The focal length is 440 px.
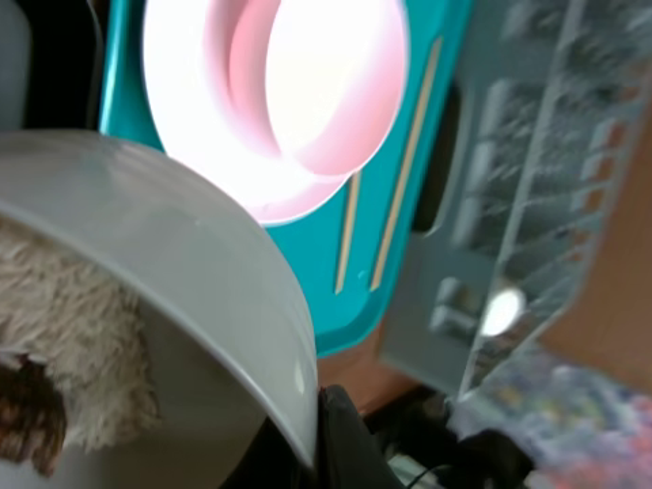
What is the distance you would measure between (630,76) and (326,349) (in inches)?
25.92

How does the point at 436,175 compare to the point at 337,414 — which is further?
the point at 436,175

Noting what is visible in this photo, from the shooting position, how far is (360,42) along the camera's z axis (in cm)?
26.1

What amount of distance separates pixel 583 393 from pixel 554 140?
60.4cm

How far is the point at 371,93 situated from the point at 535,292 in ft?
1.748

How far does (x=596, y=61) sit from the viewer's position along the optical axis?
58.1cm

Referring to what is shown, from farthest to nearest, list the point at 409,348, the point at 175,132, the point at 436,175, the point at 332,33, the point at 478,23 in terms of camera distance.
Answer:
the point at 409,348 → the point at 436,175 → the point at 478,23 → the point at 332,33 → the point at 175,132

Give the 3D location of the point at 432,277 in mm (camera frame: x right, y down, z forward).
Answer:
(110, 34, 459)

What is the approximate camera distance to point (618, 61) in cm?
62.8

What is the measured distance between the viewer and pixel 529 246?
0.641m

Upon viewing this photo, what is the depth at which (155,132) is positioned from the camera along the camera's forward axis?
8.80 inches

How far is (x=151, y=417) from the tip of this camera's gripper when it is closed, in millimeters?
59

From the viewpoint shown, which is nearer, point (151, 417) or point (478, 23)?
point (151, 417)

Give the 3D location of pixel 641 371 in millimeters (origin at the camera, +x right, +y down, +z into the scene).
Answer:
(624, 251, 877)

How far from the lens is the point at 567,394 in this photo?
0.974m

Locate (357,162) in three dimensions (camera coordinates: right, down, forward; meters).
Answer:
(0.020, -0.052, 0.281)

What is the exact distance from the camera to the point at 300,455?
2.53 inches

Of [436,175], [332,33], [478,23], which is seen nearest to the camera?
[332,33]

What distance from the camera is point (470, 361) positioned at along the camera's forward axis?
45.0cm

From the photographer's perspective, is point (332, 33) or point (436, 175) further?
point (436, 175)

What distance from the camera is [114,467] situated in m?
0.118

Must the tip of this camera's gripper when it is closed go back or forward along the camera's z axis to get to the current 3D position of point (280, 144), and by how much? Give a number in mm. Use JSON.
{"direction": "forward", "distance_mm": 130}

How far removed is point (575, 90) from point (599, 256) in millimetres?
442

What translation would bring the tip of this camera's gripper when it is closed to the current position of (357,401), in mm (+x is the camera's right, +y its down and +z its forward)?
(40, 146, 411)

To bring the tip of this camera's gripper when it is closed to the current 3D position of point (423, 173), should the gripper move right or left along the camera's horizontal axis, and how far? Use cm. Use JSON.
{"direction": "right", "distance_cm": 9.9}

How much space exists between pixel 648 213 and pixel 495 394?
516 mm

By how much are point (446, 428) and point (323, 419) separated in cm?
52.3
